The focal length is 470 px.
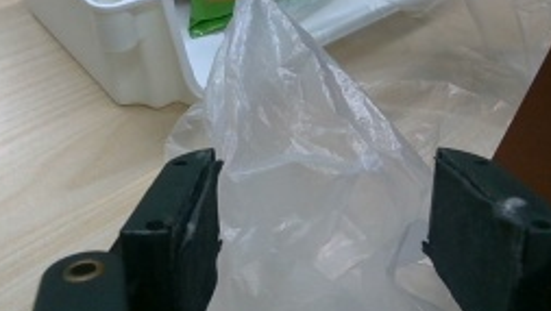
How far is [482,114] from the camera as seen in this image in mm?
291

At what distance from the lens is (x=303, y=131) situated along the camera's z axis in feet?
0.474

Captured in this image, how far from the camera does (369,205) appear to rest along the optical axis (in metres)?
0.139

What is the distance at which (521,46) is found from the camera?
10.95 inches

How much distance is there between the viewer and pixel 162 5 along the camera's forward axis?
21.9cm

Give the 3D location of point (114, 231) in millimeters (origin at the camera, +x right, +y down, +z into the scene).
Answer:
(-75, 36, 223)

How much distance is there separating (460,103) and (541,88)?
6.48 inches

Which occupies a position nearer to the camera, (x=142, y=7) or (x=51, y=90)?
(x=142, y=7)

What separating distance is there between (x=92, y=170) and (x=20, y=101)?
0.248 feet

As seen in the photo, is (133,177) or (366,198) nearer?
(366,198)

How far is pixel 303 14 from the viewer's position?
292 mm

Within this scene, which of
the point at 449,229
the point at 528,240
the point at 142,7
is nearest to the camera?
the point at 528,240

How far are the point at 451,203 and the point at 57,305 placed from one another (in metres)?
0.070

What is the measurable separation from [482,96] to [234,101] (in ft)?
0.699

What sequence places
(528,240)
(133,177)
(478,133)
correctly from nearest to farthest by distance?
(528,240)
(133,177)
(478,133)

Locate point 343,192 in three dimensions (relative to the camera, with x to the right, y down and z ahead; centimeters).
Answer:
(2.0, 1.1, 13.7)

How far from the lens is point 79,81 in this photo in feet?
0.964

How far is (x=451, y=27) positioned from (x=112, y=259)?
0.302m

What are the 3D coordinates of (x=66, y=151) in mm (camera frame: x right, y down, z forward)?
(-111, -2, 255)

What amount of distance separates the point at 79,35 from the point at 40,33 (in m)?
0.090

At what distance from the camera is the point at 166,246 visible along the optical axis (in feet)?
0.236

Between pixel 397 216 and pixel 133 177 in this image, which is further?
pixel 133 177

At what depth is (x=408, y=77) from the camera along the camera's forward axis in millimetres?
313
